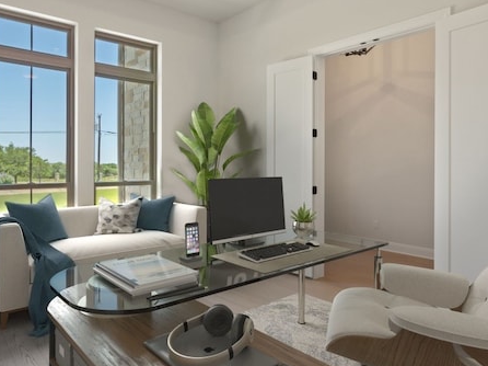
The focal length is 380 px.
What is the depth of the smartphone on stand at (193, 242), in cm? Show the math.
Edges: (191, 222), (192, 257)
True size ≈ 21.0 cm
Apparent size = √((192 − 191)² + (257 − 222)²) = 35 px
Distance = focal length × true size ÷ apparent size = 380 × 21.0 ÷ 35 = 228.0 cm
